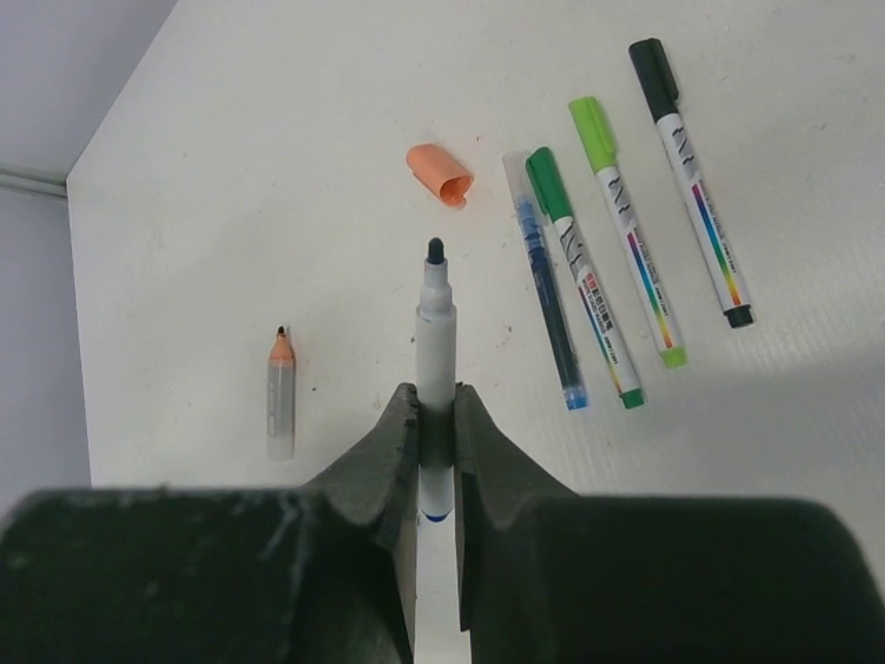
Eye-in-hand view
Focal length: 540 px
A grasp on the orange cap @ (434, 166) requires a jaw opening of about 2.3 cm.
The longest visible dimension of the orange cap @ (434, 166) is 4.2 cm.
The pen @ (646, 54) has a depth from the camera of 24.5 cm.
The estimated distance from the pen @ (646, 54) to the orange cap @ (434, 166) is 12.3 cm.
